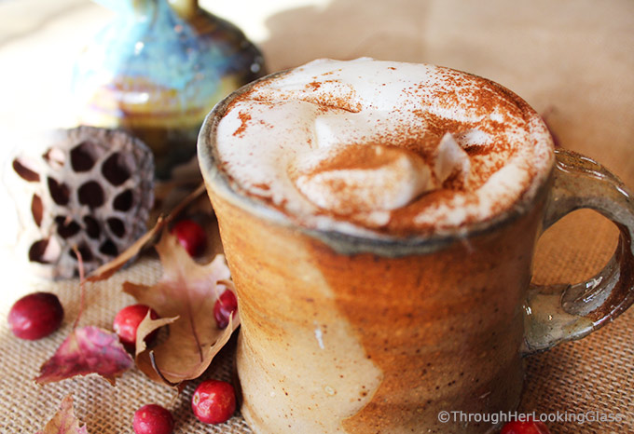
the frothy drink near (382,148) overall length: 79 millimetres
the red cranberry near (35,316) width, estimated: 13 millimetres
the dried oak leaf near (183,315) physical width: 44 millimetres
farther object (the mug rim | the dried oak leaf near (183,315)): The dried oak leaf
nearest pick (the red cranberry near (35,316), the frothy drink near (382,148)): The frothy drink
